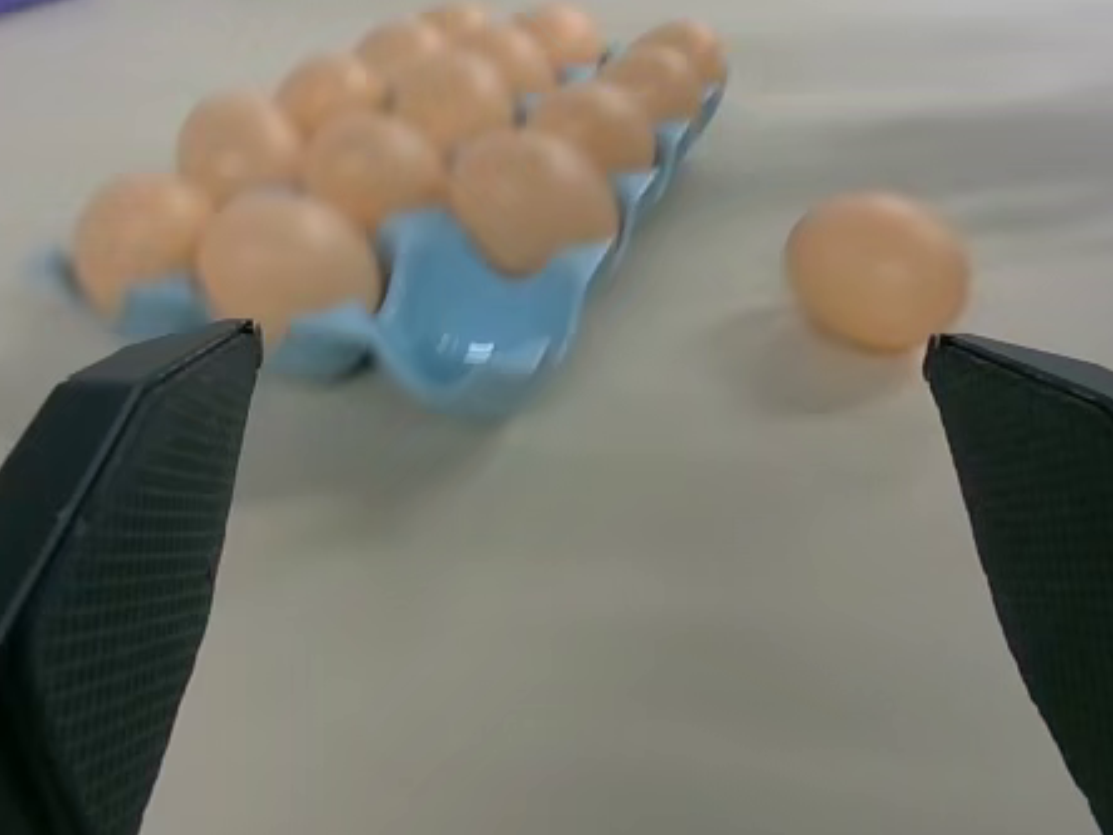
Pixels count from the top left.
The range from the camera to the pale orange egg seen at (139, 229) is 24.3 cm.
The pale orange egg seen at (139, 229) measures 3.7 cm across.
